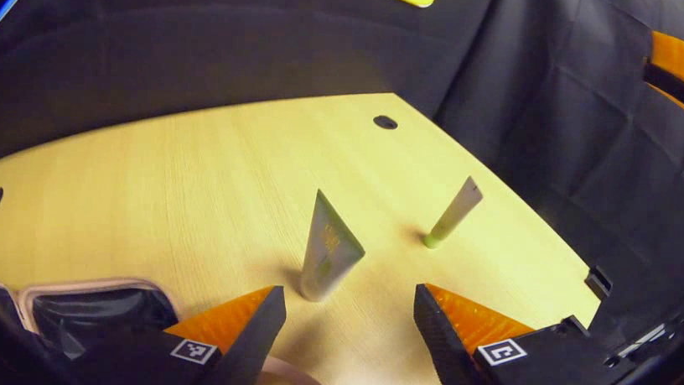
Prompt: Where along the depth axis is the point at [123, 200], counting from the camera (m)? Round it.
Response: 0.27 m

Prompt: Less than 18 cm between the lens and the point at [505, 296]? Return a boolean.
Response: False

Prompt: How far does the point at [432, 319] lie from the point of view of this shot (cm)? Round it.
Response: 11 cm

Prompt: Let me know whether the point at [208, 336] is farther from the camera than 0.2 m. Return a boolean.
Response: False

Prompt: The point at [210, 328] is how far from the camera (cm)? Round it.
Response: 9 cm

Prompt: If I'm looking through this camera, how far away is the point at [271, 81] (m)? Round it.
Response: 0.44 m

